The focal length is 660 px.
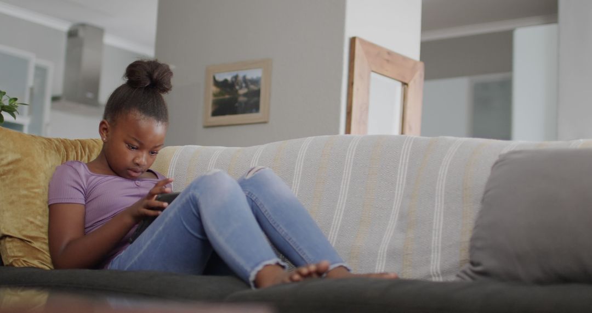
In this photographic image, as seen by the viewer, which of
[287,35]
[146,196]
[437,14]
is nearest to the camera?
[146,196]

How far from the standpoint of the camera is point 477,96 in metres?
6.67

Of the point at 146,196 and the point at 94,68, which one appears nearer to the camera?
the point at 146,196

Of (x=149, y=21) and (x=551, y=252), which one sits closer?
(x=551, y=252)

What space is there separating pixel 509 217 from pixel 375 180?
510 mm

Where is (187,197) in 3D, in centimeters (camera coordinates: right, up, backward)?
(-26, -10, -155)

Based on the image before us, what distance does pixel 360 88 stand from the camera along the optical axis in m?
4.08

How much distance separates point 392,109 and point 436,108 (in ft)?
8.02

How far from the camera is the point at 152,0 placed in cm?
641

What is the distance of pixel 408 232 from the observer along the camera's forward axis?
1.76 m

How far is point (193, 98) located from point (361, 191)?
3.07 meters

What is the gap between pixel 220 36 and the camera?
4.66 m

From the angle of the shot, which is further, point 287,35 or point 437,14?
point 437,14

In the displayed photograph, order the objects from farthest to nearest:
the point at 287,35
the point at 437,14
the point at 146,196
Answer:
the point at 437,14
the point at 287,35
the point at 146,196

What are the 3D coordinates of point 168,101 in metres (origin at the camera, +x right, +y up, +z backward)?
(-0.96, 0.41, -4.96)

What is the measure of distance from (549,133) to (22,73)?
16.6ft

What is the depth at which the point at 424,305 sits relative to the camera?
1018 mm

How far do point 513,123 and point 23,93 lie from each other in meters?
4.74

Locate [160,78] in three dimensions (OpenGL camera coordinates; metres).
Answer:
(-0.41, 0.24, -2.02)

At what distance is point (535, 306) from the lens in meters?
0.96

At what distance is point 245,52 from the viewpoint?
4520 millimetres

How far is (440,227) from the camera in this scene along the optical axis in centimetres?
170

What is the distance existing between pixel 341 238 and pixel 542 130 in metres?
4.03
